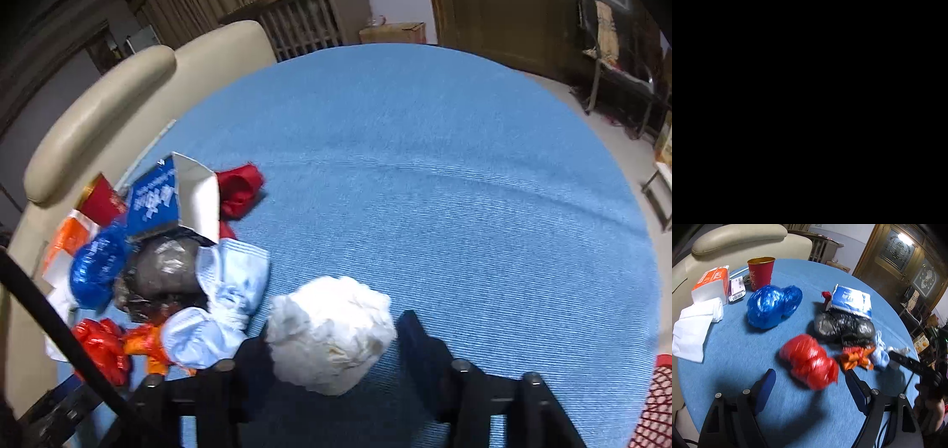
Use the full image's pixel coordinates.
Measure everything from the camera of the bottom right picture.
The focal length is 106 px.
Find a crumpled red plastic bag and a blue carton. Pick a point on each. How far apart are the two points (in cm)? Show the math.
Crumpled red plastic bag: at (810, 361), depth ≈ 11.3 cm
Blue carton: at (851, 301), depth ≈ 17.7 cm
Offset across the image ≈ 12.5 cm
Depth offset = 17.7 − 11.3 = 6.4 cm
Total distance = √(offset across the image² + depth offset²) = √(12.5² + 6.4²) = 14.0 cm
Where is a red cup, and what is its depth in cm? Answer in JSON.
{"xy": [761, 272], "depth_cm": 17.6}
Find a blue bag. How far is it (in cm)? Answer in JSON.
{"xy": [772, 306], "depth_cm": 13.5}
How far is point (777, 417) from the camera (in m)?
0.10
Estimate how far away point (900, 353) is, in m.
0.16
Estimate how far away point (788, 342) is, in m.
0.13
